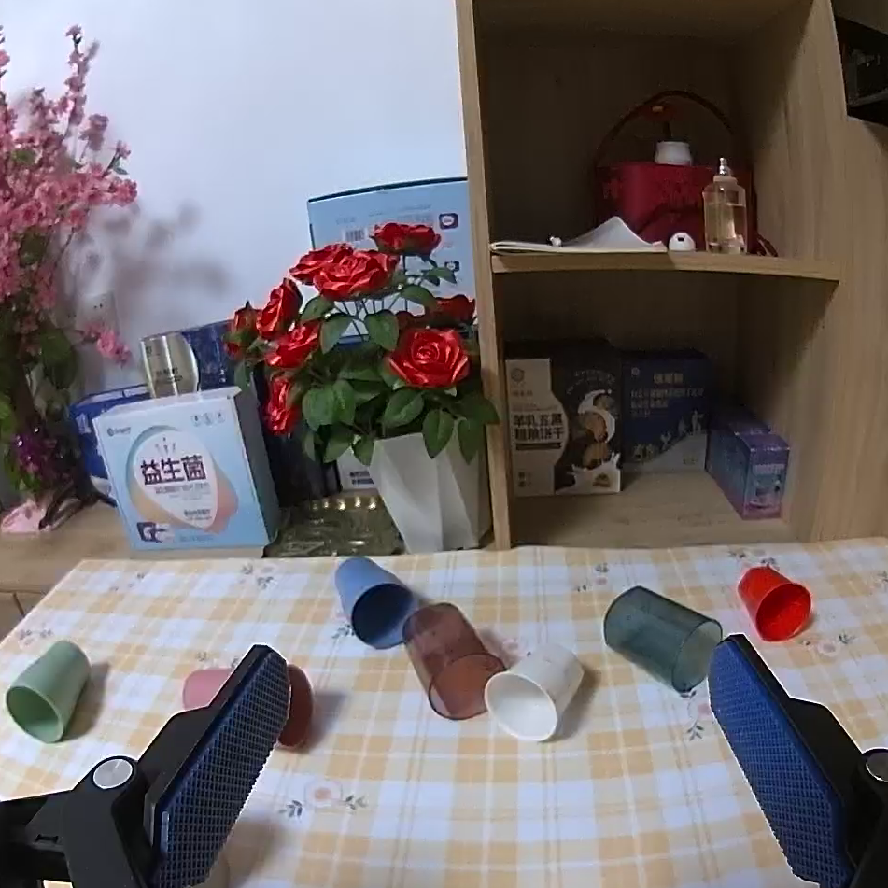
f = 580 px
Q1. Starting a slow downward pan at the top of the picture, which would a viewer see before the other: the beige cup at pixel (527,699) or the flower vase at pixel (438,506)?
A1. the flower vase

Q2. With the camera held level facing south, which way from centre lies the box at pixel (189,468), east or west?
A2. east

